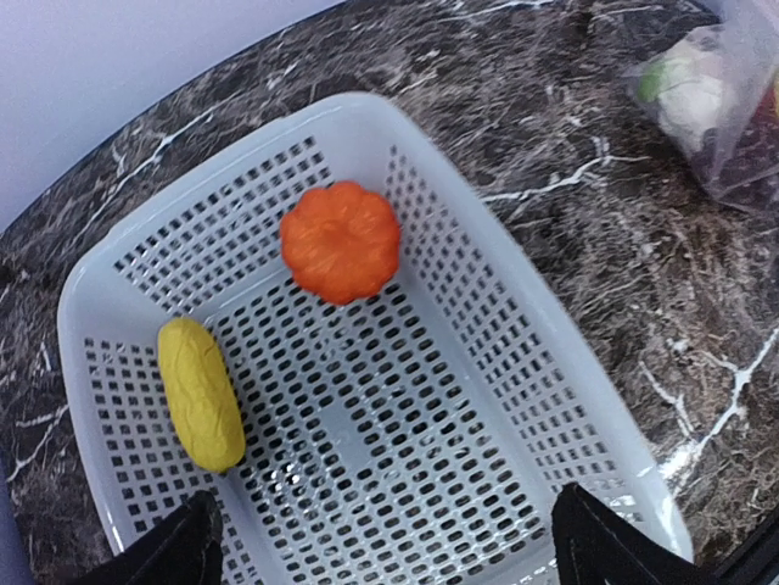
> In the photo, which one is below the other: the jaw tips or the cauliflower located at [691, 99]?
the jaw tips
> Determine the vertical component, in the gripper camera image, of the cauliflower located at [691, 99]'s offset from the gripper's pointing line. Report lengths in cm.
up 13 centimetres
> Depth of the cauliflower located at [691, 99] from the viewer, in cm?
25 centimetres
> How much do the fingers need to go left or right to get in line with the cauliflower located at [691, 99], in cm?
right 25 centimetres
